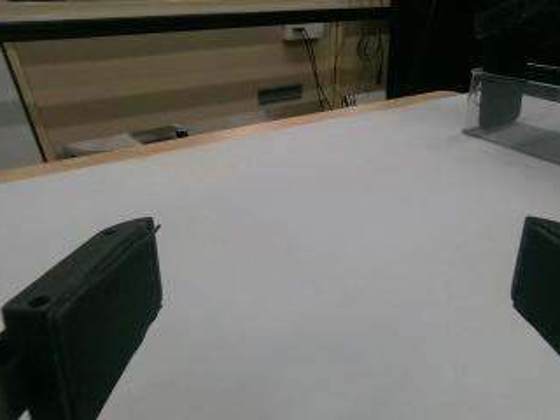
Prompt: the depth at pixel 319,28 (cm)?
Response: around 153.4 centimetres

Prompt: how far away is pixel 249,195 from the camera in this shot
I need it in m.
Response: around 0.333 metres

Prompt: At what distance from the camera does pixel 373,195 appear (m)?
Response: around 0.326 metres

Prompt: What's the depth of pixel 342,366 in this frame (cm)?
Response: around 17.9 centimetres

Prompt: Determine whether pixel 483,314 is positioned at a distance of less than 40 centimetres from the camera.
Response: yes

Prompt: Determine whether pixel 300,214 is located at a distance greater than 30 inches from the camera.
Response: no

